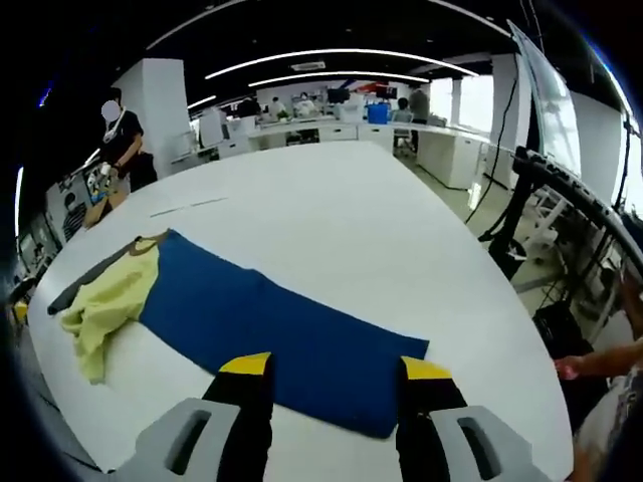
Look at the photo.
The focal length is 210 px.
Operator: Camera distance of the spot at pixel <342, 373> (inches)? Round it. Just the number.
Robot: 6
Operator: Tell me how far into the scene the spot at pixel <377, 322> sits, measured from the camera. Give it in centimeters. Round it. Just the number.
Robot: 18
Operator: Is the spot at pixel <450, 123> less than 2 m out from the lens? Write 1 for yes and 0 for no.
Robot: 0
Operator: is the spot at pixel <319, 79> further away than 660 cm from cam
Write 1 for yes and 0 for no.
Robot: 0
